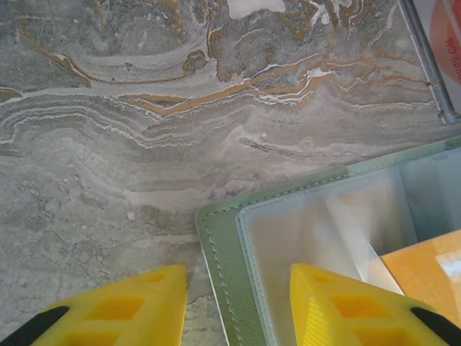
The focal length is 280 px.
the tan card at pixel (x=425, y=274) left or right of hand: right
